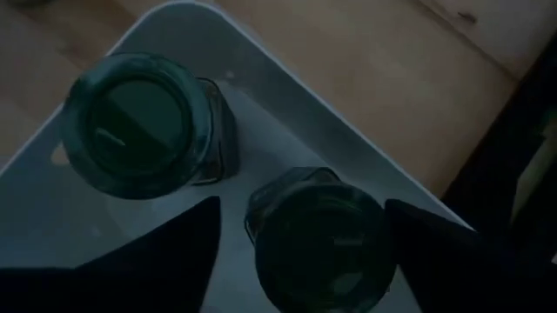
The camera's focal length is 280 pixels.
Operator: Would an arrow drawn from the gripper pointing away from the green-lidded jar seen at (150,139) aim to the right or left?
Robot: right
Operator: If the gripper moved sideways into the green-lidded jar, which side of the gripper, right or left, would trail behind the contact, as the camera sees it?
Robot: right
